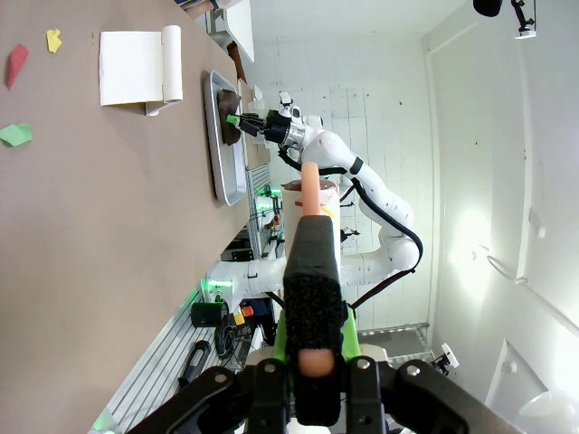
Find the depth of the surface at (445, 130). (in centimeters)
Looks like 327.6 centimeters.

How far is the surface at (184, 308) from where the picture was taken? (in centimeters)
About 90.1 centimeters.

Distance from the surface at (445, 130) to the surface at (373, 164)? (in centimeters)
Around 96.1 centimeters, point to point.

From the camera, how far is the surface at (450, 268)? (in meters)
3.494 meters or so.

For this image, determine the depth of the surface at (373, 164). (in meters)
3.812 meters from the camera.

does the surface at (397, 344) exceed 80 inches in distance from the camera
Yes

